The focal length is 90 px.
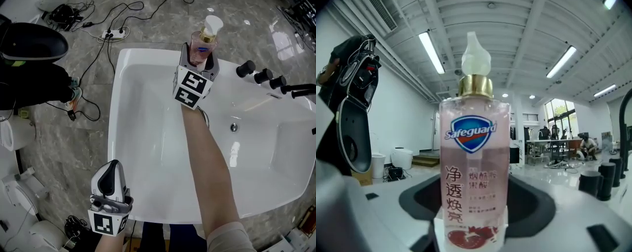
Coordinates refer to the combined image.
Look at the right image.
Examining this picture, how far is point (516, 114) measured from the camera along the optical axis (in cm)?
274.4

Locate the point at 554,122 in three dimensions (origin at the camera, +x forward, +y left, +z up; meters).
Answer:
(3.655, -4.265, 0.262)

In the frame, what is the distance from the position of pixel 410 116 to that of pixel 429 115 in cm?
125.4

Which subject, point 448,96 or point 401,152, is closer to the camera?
point 401,152

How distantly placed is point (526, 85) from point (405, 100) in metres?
4.24

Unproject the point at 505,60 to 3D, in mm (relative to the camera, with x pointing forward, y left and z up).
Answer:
(1987, -846, 1778)

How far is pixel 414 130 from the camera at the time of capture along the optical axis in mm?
2769

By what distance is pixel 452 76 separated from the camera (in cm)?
263.7

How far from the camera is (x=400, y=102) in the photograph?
211.5cm

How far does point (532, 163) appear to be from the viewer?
231.8 cm

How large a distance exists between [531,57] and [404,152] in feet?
13.19

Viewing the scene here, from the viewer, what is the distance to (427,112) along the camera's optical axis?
141.00 inches

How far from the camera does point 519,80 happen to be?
2.65m

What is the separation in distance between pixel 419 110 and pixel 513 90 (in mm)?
3623

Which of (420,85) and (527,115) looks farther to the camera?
(527,115)

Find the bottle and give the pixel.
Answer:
(474, 173)

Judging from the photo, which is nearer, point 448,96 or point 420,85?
point 420,85

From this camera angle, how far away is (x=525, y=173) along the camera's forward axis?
1673mm
